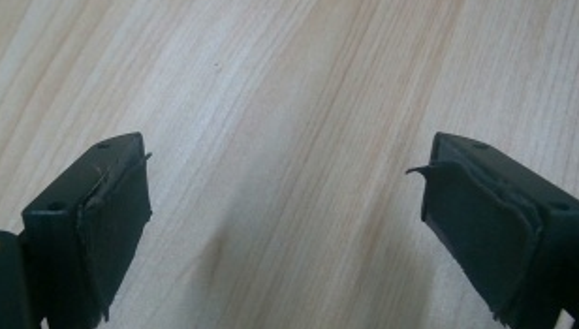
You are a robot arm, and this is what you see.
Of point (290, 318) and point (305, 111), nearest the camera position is point (290, 318).
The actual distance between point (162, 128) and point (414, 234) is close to 86 mm.
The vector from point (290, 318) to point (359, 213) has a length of 36 mm.
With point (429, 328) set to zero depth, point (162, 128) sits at 26 mm.
